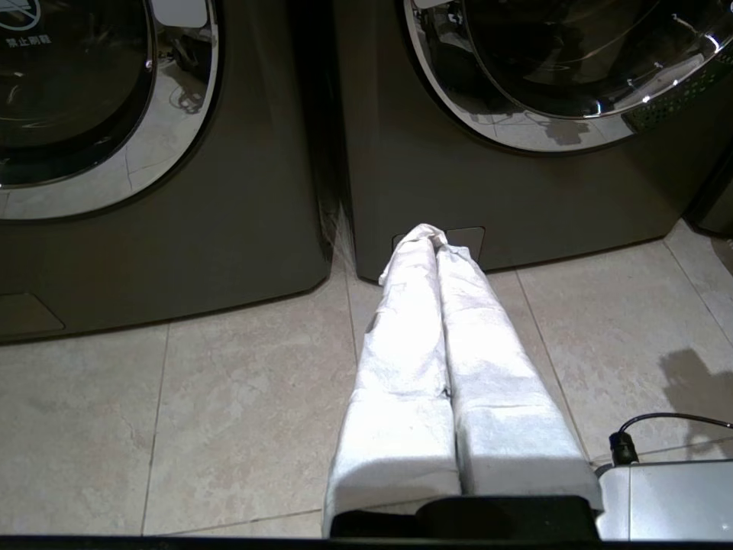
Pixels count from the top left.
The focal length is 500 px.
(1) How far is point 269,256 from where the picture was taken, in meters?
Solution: 0.890 m.
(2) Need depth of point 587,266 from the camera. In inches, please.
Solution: 40.4 in.
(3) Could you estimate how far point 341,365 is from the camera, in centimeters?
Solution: 91.9 cm.
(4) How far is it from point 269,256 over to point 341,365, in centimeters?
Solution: 23.8 cm.
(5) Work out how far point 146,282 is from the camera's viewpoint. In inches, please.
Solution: 34.3 in.
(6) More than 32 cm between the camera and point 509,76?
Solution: Yes.
